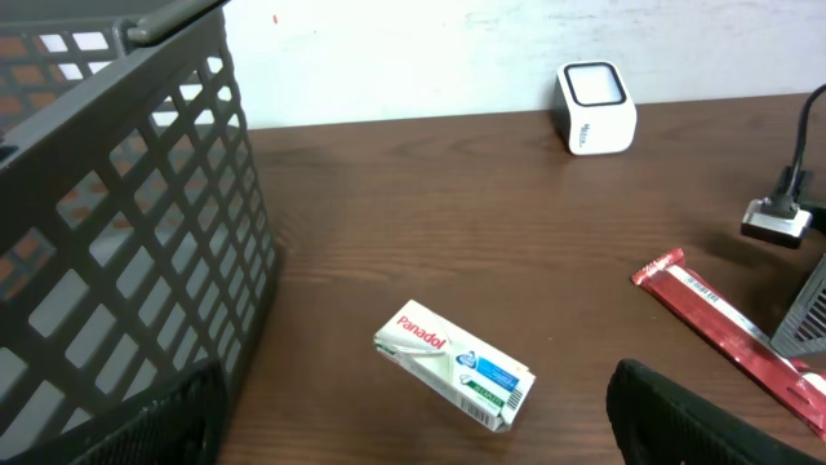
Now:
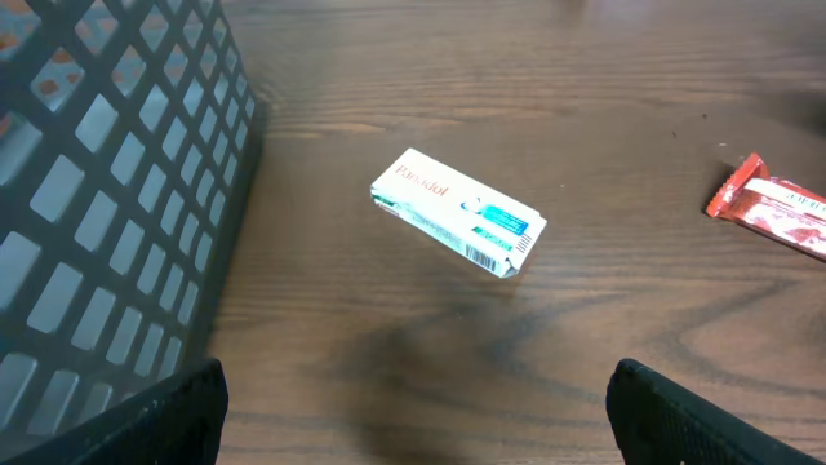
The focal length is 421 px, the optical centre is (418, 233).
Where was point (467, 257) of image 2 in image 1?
[463, 410]
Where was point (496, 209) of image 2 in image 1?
[488, 364]
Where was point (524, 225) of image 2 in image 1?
[515, 380]
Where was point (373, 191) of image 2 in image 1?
[376, 340]
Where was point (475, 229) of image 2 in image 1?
[470, 383]
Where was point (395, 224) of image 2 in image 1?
[395, 372]
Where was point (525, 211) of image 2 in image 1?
[516, 366]
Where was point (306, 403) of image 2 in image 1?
out of view
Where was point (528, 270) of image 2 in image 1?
[520, 425]
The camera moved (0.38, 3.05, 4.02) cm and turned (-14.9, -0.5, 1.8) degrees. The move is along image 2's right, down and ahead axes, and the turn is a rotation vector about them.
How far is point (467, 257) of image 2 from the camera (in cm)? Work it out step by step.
Match in image 1: (463, 410)
Lens distortion: small
Corrected for the turn = (463, 410) rotated by (14.9, 0.5, -1.8) degrees = (467, 290)
Parallax in y = 290 - 257 = 33 px
Pixels from centre = 290 - 233 = 57 px
Depth = (focal length * move down - pixels from centre * move ahead) / parallax = (421 * 3.05 - 57 * 4.02) / 33 = (1284.05 - 229.14) / 33 = 1054.91 / 33 = 32.0 cm
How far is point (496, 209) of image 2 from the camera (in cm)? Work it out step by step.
Match in image 1: (488, 364)
Lens distortion: small
Corrected for the turn = (488, 364) rotated by (14.9, 0.5, -1.8) degrees = (491, 248)
Parallax in y = 248 - 209 = 39 px
Pixels from centre = 248 - 233 = 15 px
Depth = (focal length * move down - pixels from centre * move ahead) / parallax = (421 * 3.05 - 15 * 4.02) / 39 = (1284.05 - 60.3) / 39 = 1223.75 / 39 = 31.4 cm
